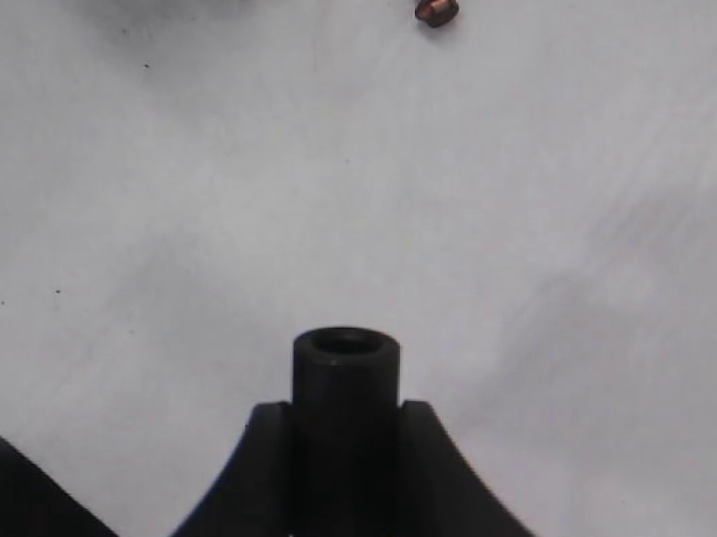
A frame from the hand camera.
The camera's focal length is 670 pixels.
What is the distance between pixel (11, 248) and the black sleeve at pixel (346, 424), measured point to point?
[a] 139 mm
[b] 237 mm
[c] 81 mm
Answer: b
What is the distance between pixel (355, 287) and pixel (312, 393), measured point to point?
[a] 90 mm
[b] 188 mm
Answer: b
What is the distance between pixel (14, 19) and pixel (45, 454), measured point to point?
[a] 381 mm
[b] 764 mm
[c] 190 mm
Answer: c
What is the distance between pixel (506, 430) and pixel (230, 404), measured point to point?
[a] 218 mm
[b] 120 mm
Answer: b
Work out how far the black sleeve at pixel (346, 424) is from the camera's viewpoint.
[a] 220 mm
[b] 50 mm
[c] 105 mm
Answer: c
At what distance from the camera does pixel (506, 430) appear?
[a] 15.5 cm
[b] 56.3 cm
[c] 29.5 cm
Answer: c
